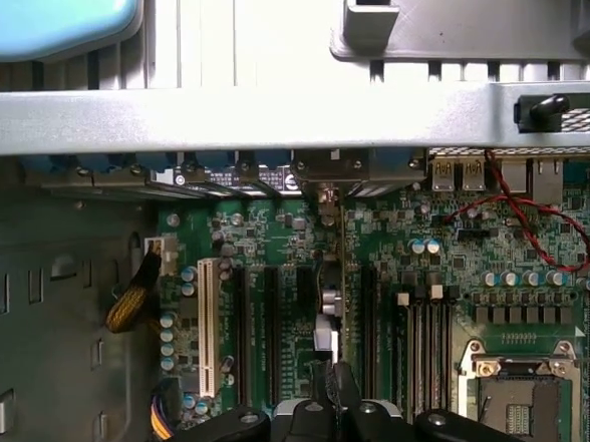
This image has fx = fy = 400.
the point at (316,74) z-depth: 273 mm.
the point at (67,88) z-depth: 279 mm.
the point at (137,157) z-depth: 135 mm.
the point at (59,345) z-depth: 171 mm.
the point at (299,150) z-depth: 144 mm.
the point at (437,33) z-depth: 264 mm.
